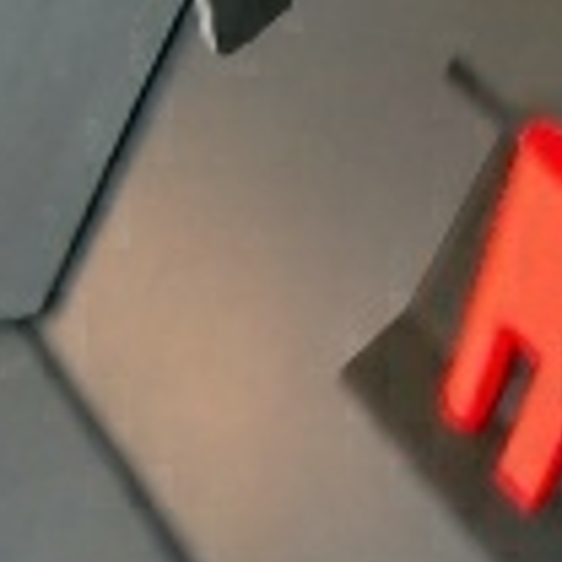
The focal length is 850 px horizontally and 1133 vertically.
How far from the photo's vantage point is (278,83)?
41.0cm

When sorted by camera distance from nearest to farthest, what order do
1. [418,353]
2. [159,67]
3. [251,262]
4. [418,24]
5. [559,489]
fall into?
[559,489]
[418,353]
[418,24]
[251,262]
[159,67]

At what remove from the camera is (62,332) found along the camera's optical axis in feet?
1.559

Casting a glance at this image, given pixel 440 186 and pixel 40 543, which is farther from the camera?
pixel 40 543

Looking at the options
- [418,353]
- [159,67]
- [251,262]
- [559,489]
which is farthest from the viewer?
[159,67]

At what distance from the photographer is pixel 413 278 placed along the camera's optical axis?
0.367 m

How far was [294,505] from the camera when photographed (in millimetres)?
392

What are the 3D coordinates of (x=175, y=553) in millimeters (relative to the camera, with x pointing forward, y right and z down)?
(427, -52, 103)

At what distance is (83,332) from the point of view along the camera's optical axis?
1.533 feet

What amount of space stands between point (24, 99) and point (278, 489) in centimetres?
19.6

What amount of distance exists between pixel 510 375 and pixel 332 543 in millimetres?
104

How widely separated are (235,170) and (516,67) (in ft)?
0.468

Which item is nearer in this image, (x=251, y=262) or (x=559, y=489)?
(x=559, y=489)

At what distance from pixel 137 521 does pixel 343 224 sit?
154 mm

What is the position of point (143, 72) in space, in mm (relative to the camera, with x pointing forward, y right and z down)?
(444, -69, -79)

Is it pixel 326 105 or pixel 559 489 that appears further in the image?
pixel 326 105

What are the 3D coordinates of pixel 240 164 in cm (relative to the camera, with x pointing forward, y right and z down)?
(41.9, -1.9, -4.2)

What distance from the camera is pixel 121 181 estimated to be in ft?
1.505

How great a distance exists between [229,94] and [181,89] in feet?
0.100

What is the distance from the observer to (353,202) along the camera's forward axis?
15.13 inches

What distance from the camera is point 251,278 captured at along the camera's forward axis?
41.2 centimetres

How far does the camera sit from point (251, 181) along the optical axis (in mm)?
415

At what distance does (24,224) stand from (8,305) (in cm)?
3.7
